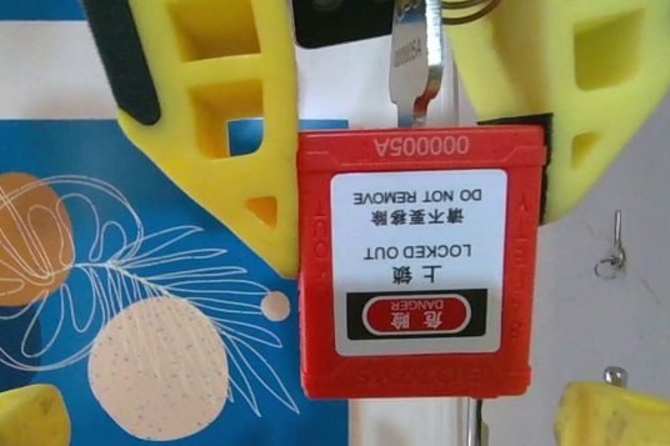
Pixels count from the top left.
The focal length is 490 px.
Adding atmospheric haze in post, where far objects fade toward gray, which of the silver key @ <416, 40> or the small metal pin @ <610, 265> would keep more of its original color?
[A] the small metal pin
[B] the silver key
Answer: B
Suppose something hits the silver key @ <416, 40> on the side opposite the small metal pin @ <610, 265>. Does the silver key @ <416, 40> move right or left in the image?
[A] right
[B] left
Answer: A
